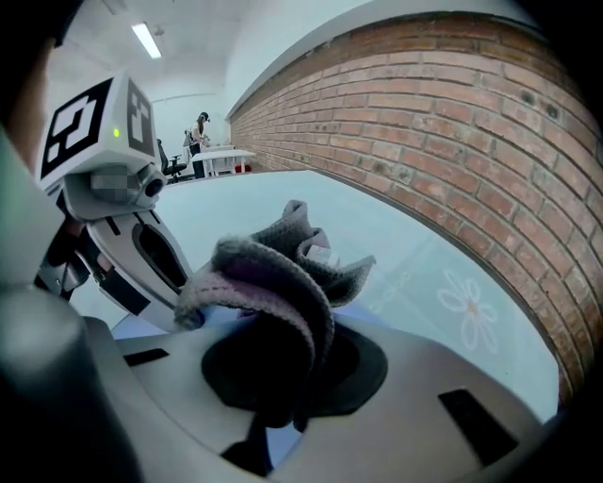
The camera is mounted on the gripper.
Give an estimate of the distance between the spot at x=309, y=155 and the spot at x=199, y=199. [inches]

25.8 inches

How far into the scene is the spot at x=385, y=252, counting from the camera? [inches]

8.1 inches

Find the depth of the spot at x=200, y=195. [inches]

13.0 inches

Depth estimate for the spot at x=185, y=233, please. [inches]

8.1 inches

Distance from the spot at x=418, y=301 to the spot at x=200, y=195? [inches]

19.6 inches

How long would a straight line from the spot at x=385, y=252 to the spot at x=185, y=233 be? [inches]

13.2 inches

